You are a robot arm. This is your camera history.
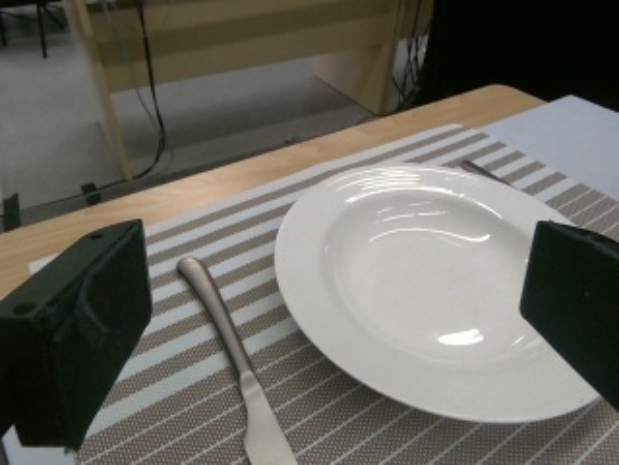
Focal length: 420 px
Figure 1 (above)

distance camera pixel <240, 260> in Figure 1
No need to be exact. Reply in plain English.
Seen from the camera, pixel <240, 260> in Figure 1 lies at a depth of 0.31 meters.

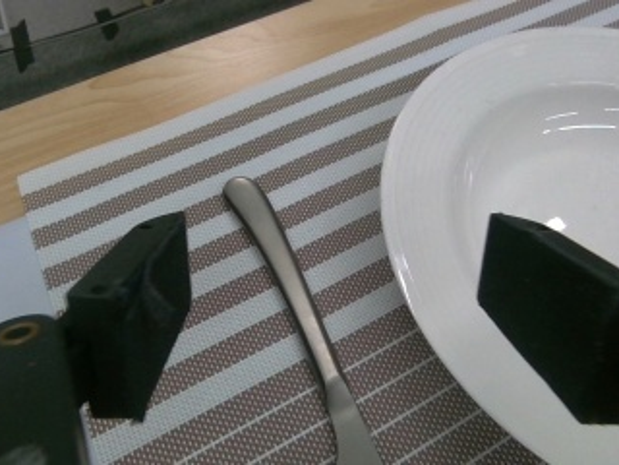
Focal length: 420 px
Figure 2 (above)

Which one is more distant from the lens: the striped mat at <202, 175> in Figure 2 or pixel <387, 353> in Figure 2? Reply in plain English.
Of the two, the striped mat at <202, 175> in Figure 2 and pixel <387, 353> in Figure 2, the farther is the striped mat at <202, 175> in Figure 2.

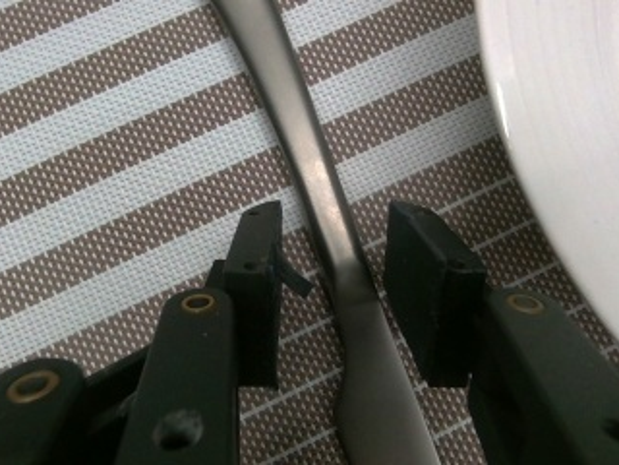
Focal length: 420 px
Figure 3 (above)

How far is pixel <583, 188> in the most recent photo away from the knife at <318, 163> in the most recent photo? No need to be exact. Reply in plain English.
The direct distance between pixel <583, 188> in the most recent photo and the knife at <318, 163> in the most recent photo works out to 0.06 meters.

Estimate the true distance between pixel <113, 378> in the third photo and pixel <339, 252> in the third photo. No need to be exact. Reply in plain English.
The vector from pixel <113, 378> in the third photo to pixel <339, 252> in the third photo has a length of 0.05 meters.

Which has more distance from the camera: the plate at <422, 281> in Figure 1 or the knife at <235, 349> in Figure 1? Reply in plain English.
Of the knife at <235, 349> in Figure 1 and the plate at <422, 281> in Figure 1, the one with the larger depth is the plate.

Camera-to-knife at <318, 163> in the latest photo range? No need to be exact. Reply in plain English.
Looking through the camera, the knife at <318, 163> in the latest photo is about 0.11 meters away.

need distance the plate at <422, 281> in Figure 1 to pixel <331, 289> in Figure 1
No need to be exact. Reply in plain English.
Taking depth into account, the plate at <422, 281> in Figure 1 and pixel <331, 289> in Figure 1 are 0.07 meters apart.

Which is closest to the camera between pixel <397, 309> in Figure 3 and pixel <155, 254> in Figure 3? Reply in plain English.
Of pixel <397, 309> in Figure 3 and pixel <155, 254> in Figure 3, nearest the camera position is pixel <397, 309> in Figure 3.

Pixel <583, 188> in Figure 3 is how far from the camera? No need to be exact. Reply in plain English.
The z-distance from the camera to pixel <583, 188> in Figure 3 is 0.08 meters.

